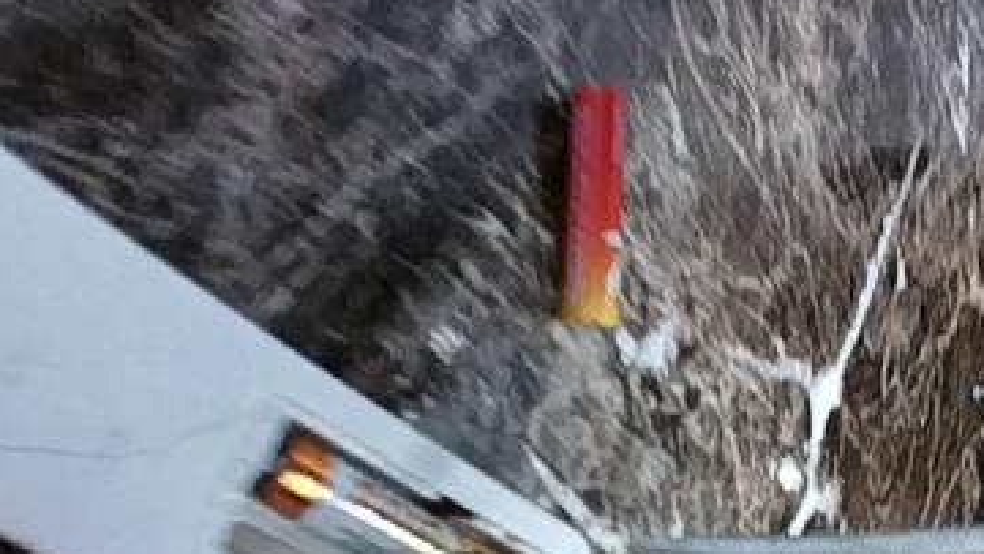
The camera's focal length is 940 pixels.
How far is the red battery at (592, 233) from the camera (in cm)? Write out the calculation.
Physical span ≈ 4.3 cm
Endpoints: (589, 326), (599, 86)
Span in pixels = √((599 - 589)² + (326 - 86)²) = 240 px
Depth = focal length × physical span / span in pixels = 940 × 4.3 / 240 = 16.8 cm
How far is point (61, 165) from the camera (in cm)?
10.9
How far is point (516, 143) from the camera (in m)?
0.162
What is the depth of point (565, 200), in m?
0.169
